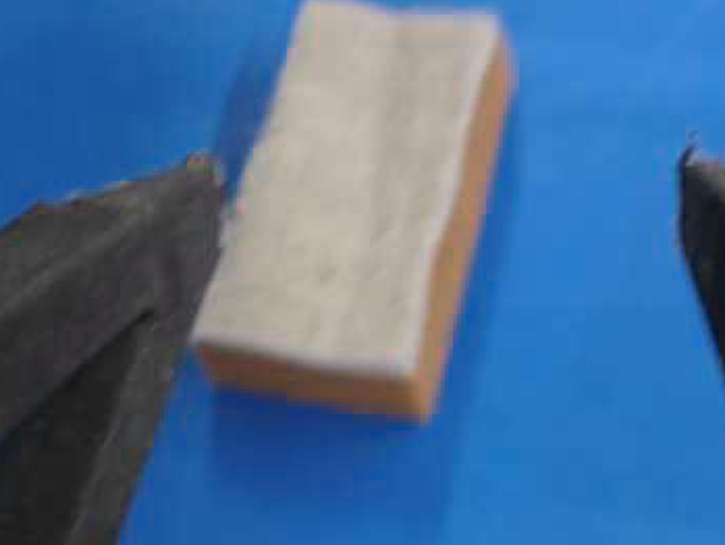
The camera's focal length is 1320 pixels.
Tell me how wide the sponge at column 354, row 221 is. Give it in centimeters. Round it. 6cm
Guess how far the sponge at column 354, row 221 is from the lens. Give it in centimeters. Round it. 31cm
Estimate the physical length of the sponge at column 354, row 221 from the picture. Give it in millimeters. 102mm
